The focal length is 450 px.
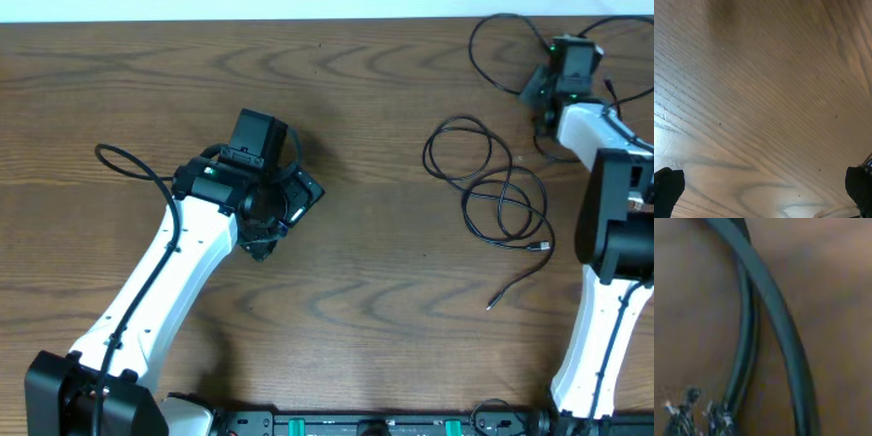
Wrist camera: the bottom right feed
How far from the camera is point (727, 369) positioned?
0.357 feet

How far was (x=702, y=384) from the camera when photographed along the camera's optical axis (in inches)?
4.25

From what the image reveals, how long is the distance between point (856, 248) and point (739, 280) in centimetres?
3.0

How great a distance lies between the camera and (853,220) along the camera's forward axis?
0.381 feet

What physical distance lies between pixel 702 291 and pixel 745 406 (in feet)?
0.100

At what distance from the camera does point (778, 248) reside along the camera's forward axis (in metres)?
0.115

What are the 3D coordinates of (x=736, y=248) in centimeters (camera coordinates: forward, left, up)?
(10.7, 0.7, 1.9)

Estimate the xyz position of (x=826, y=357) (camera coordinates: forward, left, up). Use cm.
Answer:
(10.9, -1.4, -0.7)

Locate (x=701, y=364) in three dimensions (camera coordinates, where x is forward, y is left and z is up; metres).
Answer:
(0.109, 0.015, -0.009)

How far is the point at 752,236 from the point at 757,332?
0.026 metres

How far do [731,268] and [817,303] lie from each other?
23mm

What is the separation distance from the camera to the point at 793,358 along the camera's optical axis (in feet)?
0.322

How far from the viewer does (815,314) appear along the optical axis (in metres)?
0.111

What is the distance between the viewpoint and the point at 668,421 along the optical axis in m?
0.105

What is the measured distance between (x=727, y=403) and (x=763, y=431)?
0.42 inches

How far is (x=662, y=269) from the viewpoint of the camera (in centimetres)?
11.5

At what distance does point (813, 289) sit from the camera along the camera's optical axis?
0.113 m
